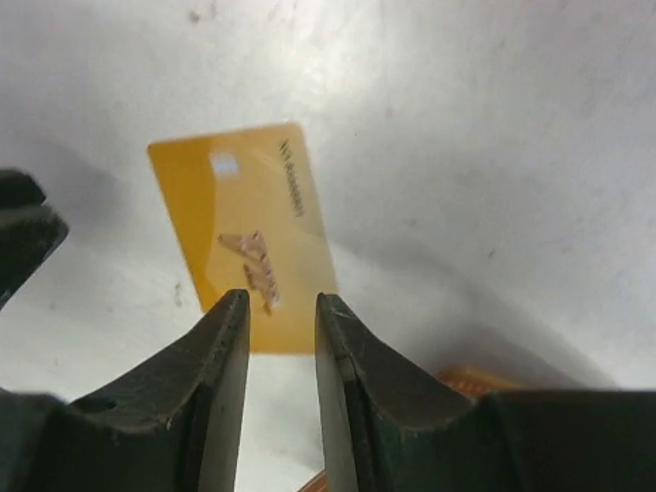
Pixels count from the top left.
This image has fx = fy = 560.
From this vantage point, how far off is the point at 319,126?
Around 6.3 inches
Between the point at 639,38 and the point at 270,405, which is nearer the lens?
The point at 639,38
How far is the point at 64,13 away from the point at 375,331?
Around 5.6 inches
